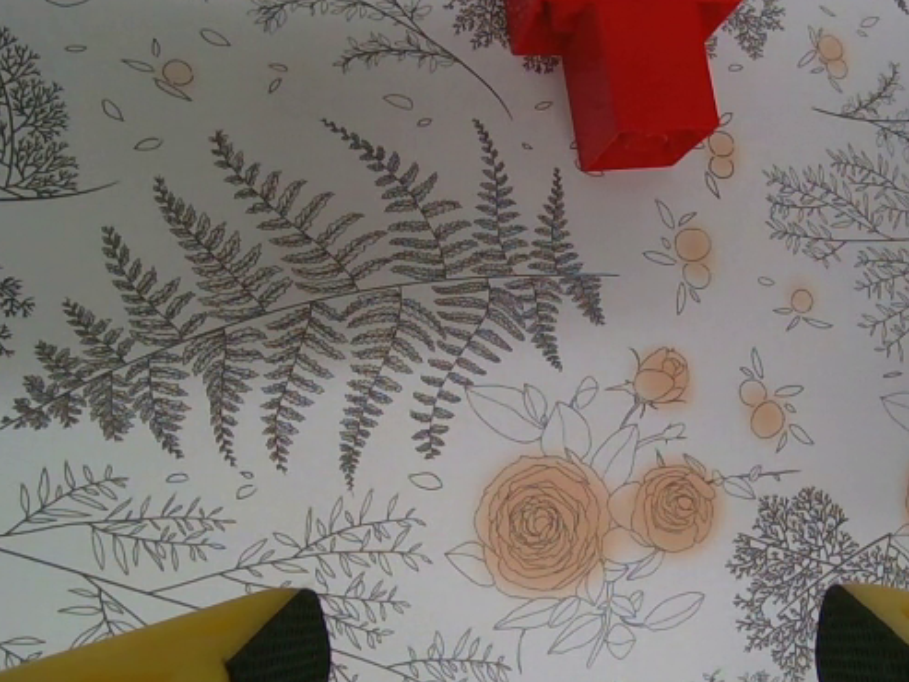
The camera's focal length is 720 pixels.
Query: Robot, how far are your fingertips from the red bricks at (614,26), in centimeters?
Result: 16.3
